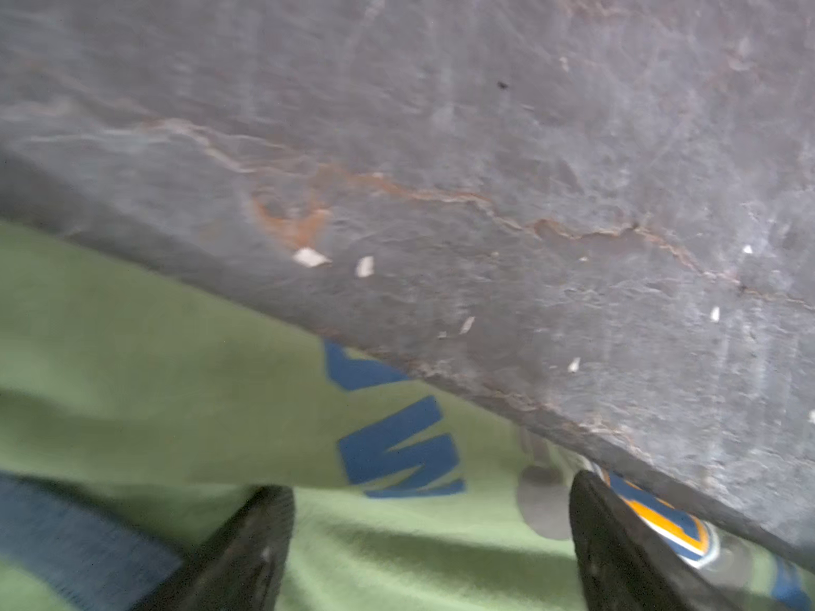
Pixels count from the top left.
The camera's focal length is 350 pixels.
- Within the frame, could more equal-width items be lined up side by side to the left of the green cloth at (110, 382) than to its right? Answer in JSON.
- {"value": "no"}
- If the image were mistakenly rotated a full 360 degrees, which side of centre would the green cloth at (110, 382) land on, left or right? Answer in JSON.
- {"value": "left"}
